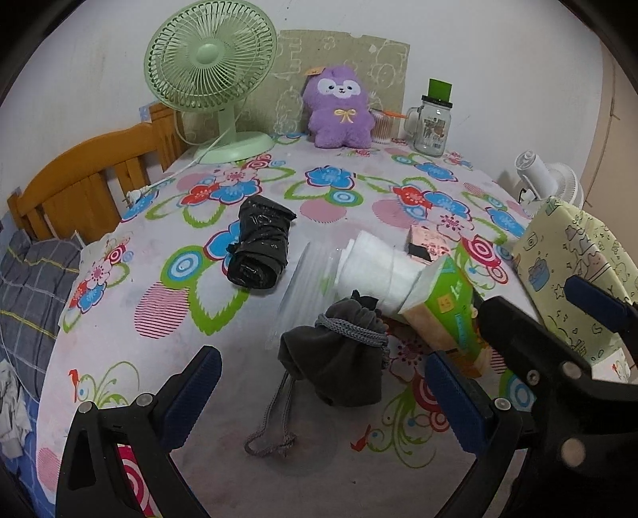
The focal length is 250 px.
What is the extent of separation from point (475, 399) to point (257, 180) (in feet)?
1.165

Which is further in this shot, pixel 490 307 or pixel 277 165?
pixel 277 165

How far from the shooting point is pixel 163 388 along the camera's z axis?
2.75 inches

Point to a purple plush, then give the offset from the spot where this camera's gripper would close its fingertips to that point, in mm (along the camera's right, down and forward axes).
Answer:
(339,107), offset (36, -370, 265)

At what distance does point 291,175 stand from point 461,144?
582mm

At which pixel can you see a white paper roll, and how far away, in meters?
(374,271), 0.164 meters

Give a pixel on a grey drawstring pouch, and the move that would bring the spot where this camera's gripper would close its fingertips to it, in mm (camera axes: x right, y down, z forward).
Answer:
(334,366), offset (7, 8, -15)

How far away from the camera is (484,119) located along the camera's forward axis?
0.504 meters

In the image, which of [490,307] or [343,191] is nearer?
[490,307]

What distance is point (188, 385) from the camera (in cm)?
7.6

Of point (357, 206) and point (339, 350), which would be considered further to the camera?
point (357, 206)

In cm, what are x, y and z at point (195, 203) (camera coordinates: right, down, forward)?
(-16.6, -9.9, 28.3)

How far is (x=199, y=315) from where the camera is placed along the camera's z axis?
17.1 centimetres

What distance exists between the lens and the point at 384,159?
41.2 centimetres

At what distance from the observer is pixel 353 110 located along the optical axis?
40.2 centimetres

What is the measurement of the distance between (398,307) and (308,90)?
48.9cm

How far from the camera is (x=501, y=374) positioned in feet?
0.459

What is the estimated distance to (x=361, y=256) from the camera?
0.568 ft

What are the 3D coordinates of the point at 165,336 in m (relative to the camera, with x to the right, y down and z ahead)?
(-0.119, 0.044, 0.156)

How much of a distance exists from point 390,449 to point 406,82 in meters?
0.706

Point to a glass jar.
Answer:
(433,118)

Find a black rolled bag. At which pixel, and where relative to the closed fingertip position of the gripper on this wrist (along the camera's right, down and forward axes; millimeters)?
[259, 246], offset (-46, -59, 47)

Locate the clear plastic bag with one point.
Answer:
[307, 279]
